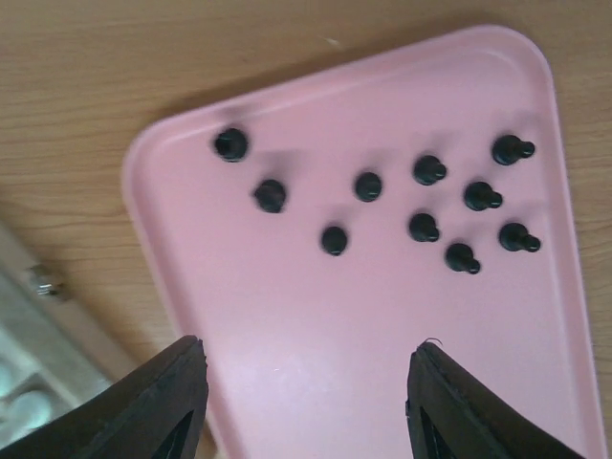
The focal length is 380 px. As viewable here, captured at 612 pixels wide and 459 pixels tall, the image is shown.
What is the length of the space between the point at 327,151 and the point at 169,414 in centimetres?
15.3

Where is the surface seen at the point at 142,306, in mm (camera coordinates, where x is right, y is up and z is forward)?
(-97, -45, 219)

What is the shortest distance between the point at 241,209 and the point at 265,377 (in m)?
0.101

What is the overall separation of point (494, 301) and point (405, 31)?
6.13 inches

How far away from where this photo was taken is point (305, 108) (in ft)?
0.637

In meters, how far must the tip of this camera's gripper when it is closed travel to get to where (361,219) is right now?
0.120

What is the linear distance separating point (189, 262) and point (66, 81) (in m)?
0.115

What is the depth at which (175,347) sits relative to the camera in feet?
0.260

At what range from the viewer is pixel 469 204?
19.9 cm

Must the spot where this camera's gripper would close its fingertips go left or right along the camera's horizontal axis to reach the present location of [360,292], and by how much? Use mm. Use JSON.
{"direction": "right", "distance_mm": 30}

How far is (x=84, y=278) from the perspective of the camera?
21.6 centimetres

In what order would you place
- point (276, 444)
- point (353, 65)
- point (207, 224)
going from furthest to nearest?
point (276, 444)
point (207, 224)
point (353, 65)

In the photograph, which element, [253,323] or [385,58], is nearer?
[385,58]

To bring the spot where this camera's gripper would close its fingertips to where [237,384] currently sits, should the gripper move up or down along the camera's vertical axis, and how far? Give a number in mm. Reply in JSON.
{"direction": "down", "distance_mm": 59}

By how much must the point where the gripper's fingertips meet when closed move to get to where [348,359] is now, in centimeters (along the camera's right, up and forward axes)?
(2.4, -4.3, 12.6)

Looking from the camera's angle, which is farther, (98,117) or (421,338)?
(421,338)

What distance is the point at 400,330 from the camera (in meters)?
0.217

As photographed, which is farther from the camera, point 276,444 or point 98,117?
point 276,444

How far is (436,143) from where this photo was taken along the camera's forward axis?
0.197m

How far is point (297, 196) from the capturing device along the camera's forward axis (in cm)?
20.3

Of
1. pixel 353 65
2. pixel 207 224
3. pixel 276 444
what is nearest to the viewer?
pixel 353 65

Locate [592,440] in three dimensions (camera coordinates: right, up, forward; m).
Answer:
(0.178, -0.131, 0.231)

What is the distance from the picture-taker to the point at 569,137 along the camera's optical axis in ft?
0.651

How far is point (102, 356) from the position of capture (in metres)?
0.208

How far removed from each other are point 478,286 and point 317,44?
15.8 cm

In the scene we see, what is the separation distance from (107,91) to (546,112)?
226 mm

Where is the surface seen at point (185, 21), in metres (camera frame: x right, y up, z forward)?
(-0.061, 0.106, 0.189)
